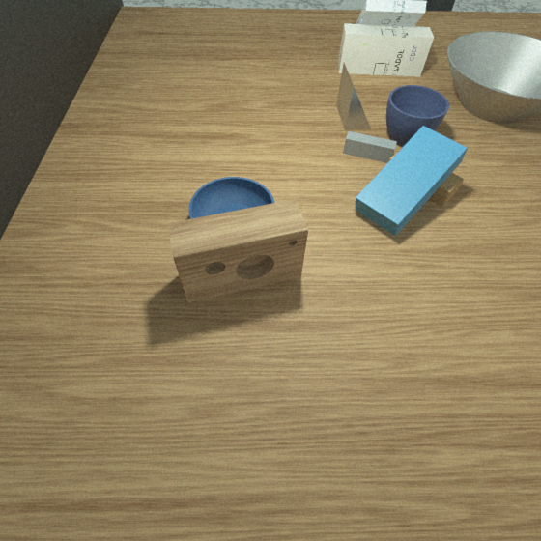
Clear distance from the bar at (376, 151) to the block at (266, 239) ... 17.3 cm
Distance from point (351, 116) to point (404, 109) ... 7.5 cm
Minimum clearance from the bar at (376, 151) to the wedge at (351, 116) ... 3.4 cm
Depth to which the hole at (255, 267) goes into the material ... 1.6 cm
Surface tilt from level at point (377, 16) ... 43°
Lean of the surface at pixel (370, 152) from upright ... 0°
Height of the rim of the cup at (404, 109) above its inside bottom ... 4.6 cm
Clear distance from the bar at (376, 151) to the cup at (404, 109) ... 1.5 cm
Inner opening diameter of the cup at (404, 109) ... 6.7 cm
